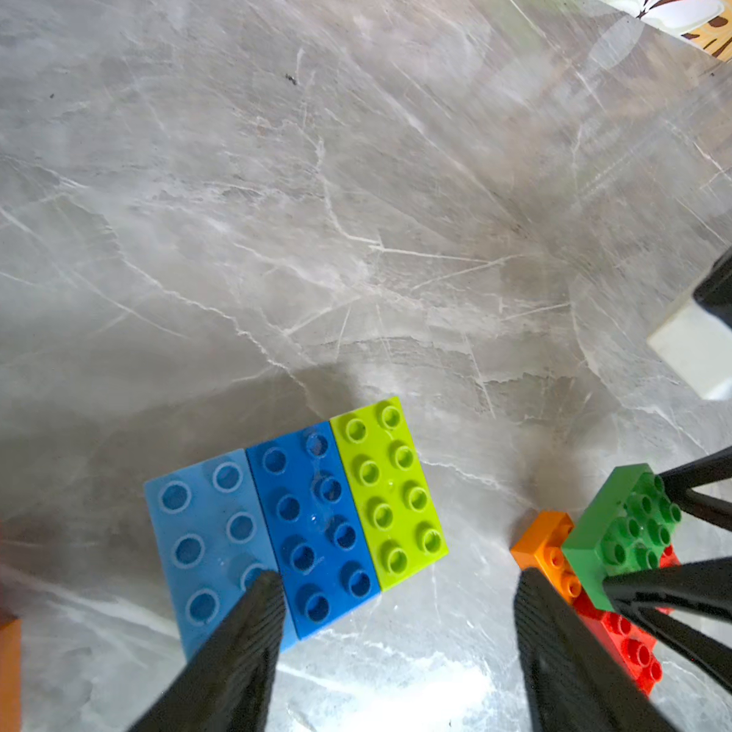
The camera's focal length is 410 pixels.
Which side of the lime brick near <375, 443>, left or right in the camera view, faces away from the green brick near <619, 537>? left
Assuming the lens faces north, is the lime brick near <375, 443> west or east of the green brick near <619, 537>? west
